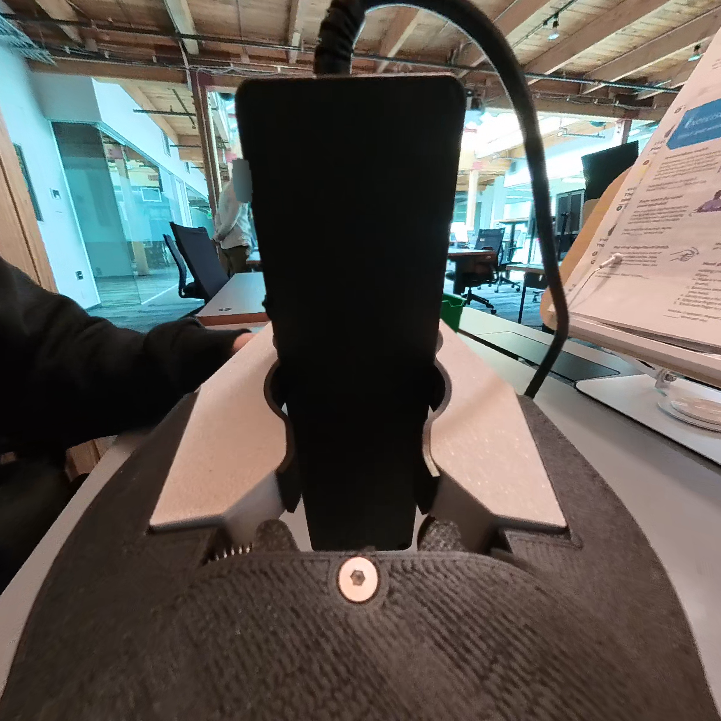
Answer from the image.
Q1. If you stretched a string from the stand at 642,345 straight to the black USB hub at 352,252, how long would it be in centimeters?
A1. About 36.3cm.

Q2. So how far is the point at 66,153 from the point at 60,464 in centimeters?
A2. The distance is about 594.5cm.

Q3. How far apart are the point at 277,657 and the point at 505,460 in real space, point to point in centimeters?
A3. Somewhere around 5.4cm.

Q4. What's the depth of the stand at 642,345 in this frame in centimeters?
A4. Looks like 32.0cm.

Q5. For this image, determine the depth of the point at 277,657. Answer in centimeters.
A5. Depth: 4.4cm.

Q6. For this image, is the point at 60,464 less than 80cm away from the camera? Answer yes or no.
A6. Yes.

